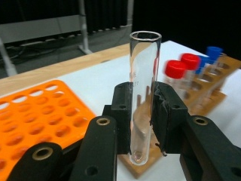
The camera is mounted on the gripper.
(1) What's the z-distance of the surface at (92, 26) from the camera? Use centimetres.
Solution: ~224.4 cm.
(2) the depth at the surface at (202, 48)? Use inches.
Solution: ~39.9 in.
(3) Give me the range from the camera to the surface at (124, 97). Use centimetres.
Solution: ~8.4 cm.
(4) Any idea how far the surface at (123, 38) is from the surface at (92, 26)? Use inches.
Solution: ~17.6 in.
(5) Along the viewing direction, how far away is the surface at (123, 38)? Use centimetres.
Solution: ~224.9 cm.
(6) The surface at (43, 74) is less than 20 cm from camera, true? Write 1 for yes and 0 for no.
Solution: 0
